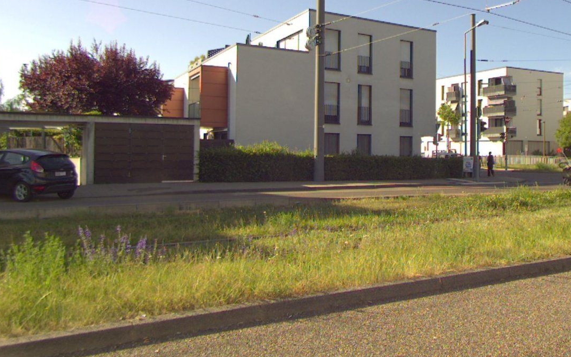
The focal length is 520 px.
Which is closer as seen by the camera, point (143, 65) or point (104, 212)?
point (104, 212)

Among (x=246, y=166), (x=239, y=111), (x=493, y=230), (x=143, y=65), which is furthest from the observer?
(x=143, y=65)

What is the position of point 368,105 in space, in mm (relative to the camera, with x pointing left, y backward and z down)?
(-4975, -30710, -4198)

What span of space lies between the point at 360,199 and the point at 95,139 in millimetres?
11546

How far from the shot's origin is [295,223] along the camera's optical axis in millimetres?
9853

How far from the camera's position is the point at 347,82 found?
29895 millimetres

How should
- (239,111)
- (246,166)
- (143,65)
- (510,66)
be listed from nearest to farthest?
(246,166) → (239,111) → (143,65) → (510,66)

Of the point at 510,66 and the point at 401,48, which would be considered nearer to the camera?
the point at 401,48

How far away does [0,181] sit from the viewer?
15818 millimetres

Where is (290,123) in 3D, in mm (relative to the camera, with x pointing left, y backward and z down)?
(-316, -28444, -2881)

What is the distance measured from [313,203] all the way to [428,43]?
76.0 ft

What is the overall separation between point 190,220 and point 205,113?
18038mm

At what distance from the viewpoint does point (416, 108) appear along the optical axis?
3247cm

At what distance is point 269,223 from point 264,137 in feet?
59.7

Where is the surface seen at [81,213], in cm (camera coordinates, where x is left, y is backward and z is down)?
(433, -1164, 70)

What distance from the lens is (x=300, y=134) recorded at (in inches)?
1132

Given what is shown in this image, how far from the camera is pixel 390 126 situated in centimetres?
3152

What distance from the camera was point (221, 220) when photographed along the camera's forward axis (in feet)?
33.9

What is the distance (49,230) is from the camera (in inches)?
353

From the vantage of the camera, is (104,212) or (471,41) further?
(471,41)

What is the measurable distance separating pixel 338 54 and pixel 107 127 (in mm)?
14029

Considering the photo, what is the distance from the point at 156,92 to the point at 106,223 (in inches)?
783

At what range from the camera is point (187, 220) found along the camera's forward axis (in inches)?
398
